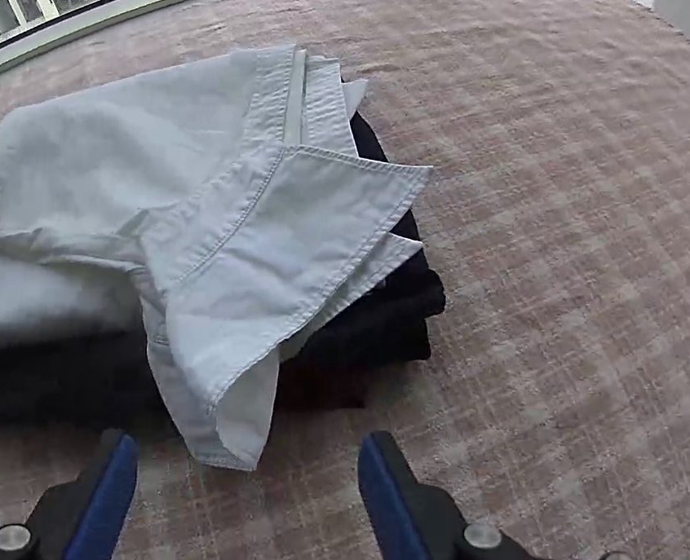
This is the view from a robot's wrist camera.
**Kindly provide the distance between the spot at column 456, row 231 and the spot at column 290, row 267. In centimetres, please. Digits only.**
12.4

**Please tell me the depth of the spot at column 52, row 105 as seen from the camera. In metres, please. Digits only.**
0.286

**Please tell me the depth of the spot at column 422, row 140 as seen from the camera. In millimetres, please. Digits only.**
351

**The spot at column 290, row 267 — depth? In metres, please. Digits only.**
0.220

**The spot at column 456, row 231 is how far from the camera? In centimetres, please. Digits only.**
29.9

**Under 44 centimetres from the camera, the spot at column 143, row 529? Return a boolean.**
true

